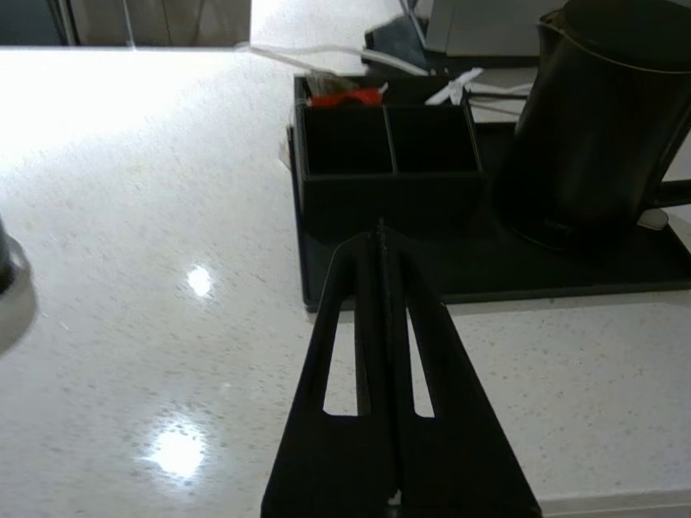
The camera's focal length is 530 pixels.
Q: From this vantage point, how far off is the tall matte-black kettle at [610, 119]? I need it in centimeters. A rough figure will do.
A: 40
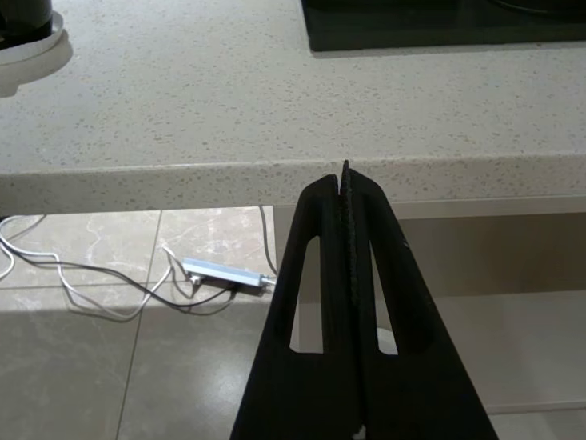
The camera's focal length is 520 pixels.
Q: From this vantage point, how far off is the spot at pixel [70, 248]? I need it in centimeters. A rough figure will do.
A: 147
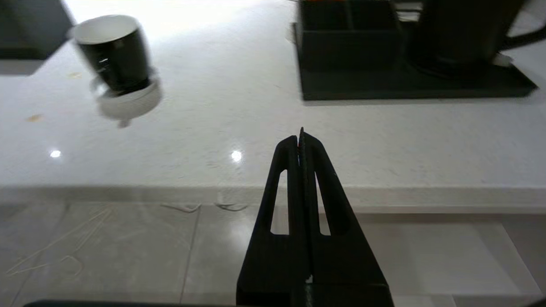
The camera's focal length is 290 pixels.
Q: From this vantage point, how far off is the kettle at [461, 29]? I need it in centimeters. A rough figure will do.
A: 41
